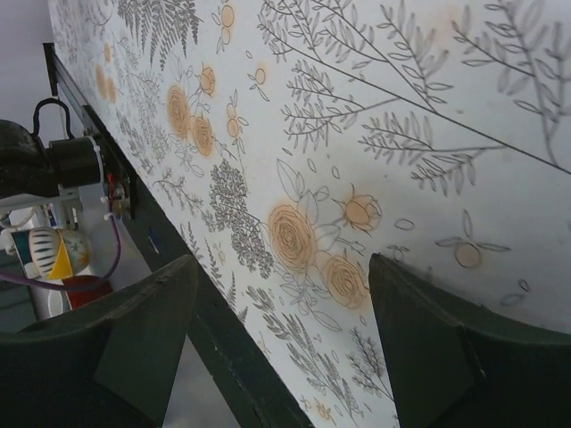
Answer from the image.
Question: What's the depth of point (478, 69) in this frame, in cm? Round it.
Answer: I'd estimate 10cm.

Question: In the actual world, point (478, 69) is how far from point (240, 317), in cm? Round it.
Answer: roughly 23cm

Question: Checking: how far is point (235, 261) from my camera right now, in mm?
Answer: Depth: 256mm.

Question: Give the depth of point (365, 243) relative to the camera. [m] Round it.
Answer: It's about 0.16m away.

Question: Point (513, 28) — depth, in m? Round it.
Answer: The camera is 0.10m from point (513, 28).

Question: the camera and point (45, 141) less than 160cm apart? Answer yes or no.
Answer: Yes.

